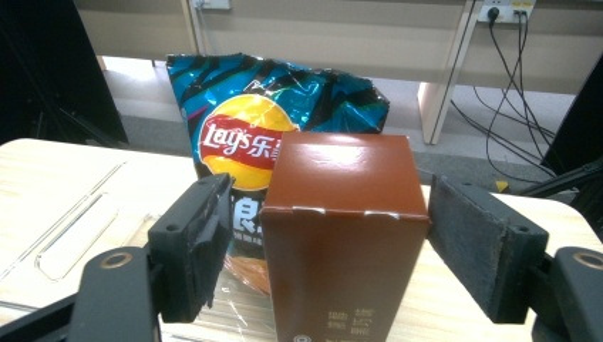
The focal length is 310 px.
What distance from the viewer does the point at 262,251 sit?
20.0cm

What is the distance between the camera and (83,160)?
1.430 feet

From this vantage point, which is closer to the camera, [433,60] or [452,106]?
[433,60]

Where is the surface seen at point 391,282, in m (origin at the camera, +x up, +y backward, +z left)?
(-0.041, -0.113, -0.033)

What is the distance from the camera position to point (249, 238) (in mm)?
197

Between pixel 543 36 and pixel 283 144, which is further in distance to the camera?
pixel 543 36

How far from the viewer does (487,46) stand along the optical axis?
1.210 m

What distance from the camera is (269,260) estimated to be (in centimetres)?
11.0

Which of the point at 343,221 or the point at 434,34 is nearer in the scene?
the point at 343,221

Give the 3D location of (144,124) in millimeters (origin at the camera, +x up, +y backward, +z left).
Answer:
(261, -1703, 866)

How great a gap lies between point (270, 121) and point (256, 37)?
53.07 inches

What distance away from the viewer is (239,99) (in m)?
0.182

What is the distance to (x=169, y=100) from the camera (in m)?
1.918

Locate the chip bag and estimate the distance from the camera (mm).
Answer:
(266, 128), 180 mm

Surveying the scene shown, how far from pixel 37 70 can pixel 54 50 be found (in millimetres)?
108

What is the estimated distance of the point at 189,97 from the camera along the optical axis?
195mm

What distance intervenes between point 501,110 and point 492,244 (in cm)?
204.7

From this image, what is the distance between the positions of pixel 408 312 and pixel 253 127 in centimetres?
20.9
